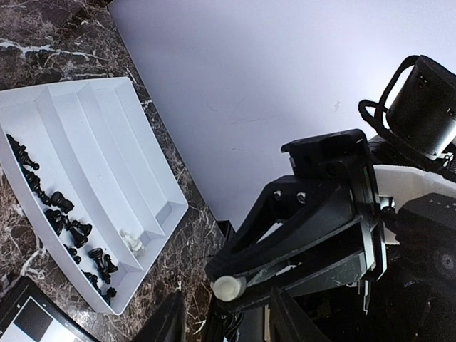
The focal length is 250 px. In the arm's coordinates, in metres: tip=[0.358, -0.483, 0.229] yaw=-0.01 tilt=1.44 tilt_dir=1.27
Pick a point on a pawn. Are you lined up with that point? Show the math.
Pawn: at (111, 292)
Where the gripper would land if lowered vertically: (31, 303)
Gap right in the image: about 0.096 m
Gap up in the image: about 0.057 m
Image right, in the arm's axes = (cos(yaw), sin(yaw)) = (cos(-0.01), sin(-0.01)) = (1.000, -0.010)
Image up, in the arm's axes = (-sin(yaw), cos(yaw)) = (0.010, 1.000)
Move = gap right * image right + gap up * image up = 0.096 * (1.000, -0.010) + 0.057 * (0.010, 1.000) = (0.097, 0.056) m
Goal = tip + move = (0.358, -0.483) + (0.097, 0.056) = (0.455, -0.427) m
Distance to move = sqrt(0.097^2 + 0.056^2) = 0.112 m
Lined up (within 0.02 m)? 0.112 >= 0.02, so no
